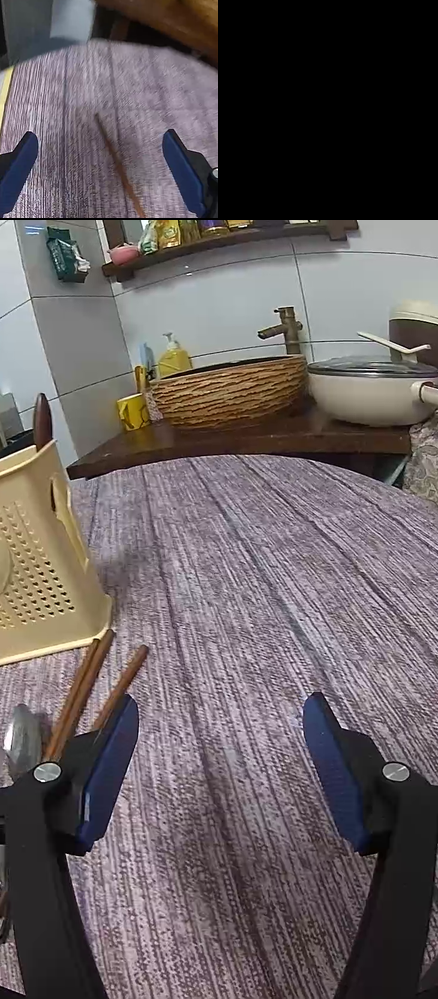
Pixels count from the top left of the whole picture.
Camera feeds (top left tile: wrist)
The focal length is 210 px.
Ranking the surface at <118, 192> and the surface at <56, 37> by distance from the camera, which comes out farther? The surface at <56, 37>.
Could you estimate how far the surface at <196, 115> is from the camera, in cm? 33.6 centimetres.
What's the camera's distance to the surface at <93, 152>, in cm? 26.5 centimetres.
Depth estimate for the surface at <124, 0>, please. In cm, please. 49.1 centimetres.
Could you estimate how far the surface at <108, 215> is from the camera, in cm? 22.8 centimetres.
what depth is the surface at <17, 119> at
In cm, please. 26.0 centimetres.
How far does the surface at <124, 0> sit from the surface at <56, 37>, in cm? 38.0 centimetres.
